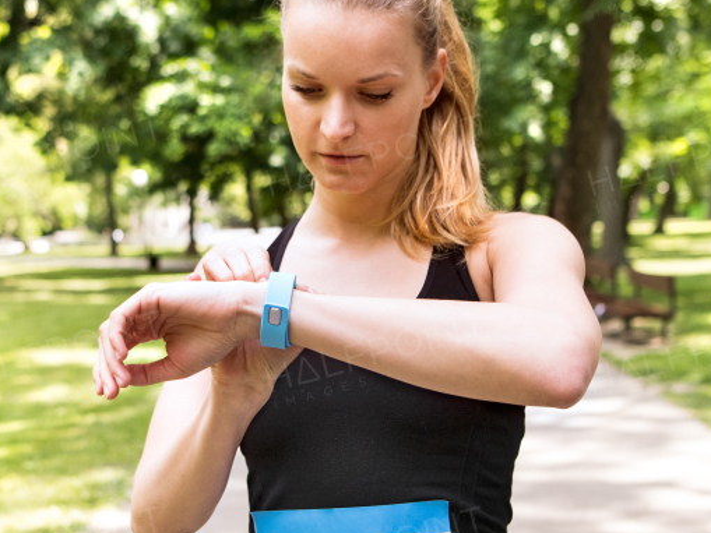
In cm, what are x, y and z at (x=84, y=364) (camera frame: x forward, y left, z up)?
(1244, 342, -124)

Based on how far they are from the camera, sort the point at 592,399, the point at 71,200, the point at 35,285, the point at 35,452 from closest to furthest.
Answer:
the point at 35,452
the point at 592,399
the point at 35,285
the point at 71,200

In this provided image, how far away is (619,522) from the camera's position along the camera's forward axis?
252 inches

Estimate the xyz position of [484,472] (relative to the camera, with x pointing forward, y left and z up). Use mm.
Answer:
(1519, -186, -305)

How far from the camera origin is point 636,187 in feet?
129

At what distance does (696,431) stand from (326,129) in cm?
791

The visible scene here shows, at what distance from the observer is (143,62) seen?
20.6 m

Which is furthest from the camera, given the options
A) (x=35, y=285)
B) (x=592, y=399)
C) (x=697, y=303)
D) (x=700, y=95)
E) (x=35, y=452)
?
(x=700, y=95)

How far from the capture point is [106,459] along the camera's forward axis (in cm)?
823

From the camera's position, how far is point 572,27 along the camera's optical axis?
52.1 feet

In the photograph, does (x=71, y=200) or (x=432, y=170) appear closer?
(x=432, y=170)

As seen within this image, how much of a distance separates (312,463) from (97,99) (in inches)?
875

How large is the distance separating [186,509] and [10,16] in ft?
72.7

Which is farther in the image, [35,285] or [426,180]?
[35,285]

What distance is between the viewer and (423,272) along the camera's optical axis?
1601 millimetres

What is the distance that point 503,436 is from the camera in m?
1.53

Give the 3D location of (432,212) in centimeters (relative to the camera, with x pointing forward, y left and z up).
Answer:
(163, -12, 8)

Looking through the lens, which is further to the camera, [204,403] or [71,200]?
[71,200]

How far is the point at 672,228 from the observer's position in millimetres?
63131

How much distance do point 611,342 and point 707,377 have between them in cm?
324

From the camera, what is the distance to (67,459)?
26.8ft

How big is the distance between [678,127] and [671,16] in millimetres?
20069

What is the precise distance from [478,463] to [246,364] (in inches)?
15.0
